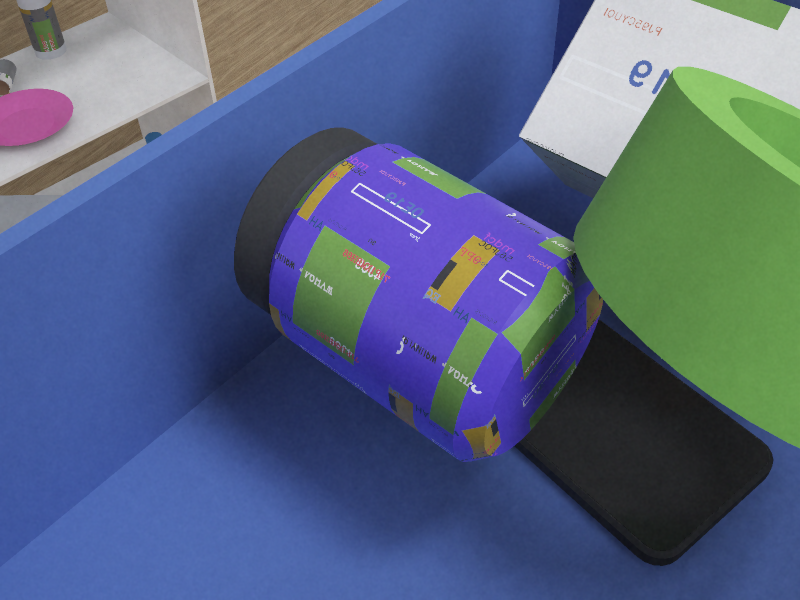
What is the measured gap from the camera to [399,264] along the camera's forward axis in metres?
0.249

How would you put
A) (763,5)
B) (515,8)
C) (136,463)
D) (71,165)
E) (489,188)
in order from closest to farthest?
(763,5) < (136,463) < (515,8) < (489,188) < (71,165)

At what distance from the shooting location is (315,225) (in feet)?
0.857

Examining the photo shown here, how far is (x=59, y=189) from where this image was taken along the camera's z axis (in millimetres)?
1848

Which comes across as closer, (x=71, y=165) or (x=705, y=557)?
(x=705, y=557)

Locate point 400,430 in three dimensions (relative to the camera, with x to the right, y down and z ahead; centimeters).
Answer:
(0.0, 5.1, 36.2)

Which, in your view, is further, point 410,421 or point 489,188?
point 489,188

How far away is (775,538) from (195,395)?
0.221 metres

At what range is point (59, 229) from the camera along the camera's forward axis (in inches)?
10.91

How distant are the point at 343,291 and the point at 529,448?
0.125 meters

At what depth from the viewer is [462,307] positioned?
0.240m

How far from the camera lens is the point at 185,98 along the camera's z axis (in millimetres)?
1696

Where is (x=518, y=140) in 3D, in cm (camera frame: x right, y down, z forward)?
(6.1, -8.3, 48.6)

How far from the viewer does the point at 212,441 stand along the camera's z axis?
361mm

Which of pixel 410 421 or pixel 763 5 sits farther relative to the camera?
pixel 763 5

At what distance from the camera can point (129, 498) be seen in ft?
1.130

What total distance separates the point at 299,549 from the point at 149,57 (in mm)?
1459

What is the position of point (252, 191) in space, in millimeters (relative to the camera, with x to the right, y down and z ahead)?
(-53, -39, 338)

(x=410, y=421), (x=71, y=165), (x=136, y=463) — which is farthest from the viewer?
(x=71, y=165)

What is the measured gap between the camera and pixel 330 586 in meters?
0.319

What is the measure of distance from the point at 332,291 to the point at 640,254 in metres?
0.085

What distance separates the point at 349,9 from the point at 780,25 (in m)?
2.118

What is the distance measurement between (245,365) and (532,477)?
126 millimetres
